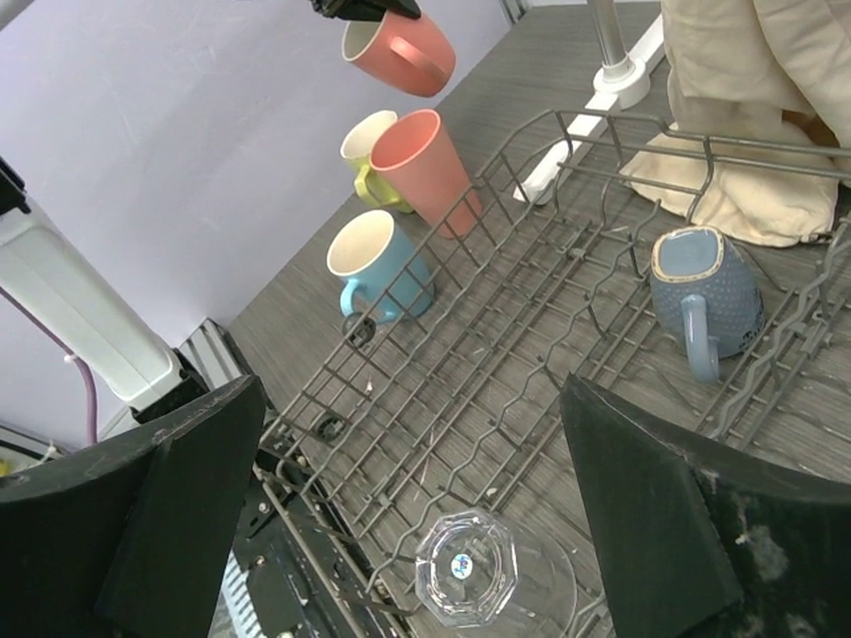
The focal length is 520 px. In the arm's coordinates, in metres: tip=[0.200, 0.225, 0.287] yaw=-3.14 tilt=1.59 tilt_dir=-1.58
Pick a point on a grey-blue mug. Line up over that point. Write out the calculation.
Grey-blue mug: at (705, 286)
Where the gripper would land: (631, 599)
Gap right in the picture ≈ 0.104 m
Gap up in the picture ≈ 0.143 m
Picture right, in the arm's axes = (cos(yaw), sin(yaw)) = (cos(-3.14), sin(-3.14)) = (-1.000, -0.002)
Picture up, in the arm's axes = (-sin(yaw), cos(yaw)) = (0.002, -1.000)
Move = gap right * picture right + gap up * picture up = 0.104 * (-1.000, -0.002) + 0.143 * (0.002, -1.000) = (-0.104, -0.143) m
Goal = tip + move = (0.200, 0.225) + (-0.104, -0.143) = (0.096, 0.082) m
Distance to move = sqrt((-0.104)^2 + (-0.143)^2) = 0.177 m
Lined up to begin with (within 0.02 m)? 0.177 >= 0.02, so no
